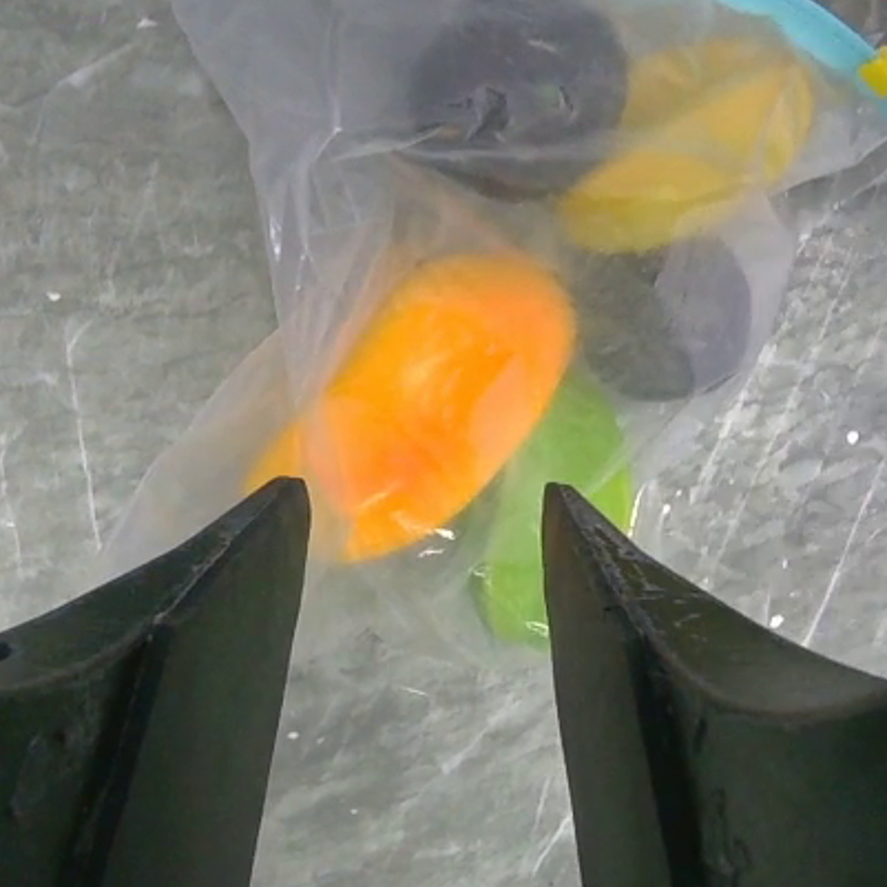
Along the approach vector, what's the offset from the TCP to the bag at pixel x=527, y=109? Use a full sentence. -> The gripper's remaining advance to be level with the bag at pixel x=527, y=109 is 7.6 inches.
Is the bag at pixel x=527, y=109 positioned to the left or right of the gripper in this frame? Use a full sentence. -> Relative to the end effector, the bag at pixel x=527, y=109 falls on the right.
